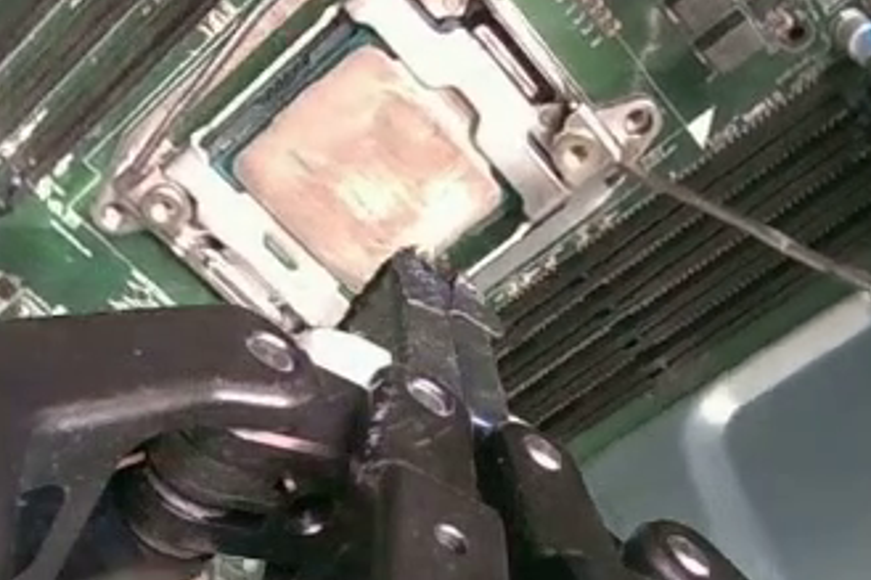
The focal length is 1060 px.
Query: Does the cpu fit in 0.08 m of space side to side?
Result: Yes.
Query: Give the 3D distance separating the cpu located at (364, 181) and the free lever located at (747, 229). (Unit: meters)
Result: 0.080 m.
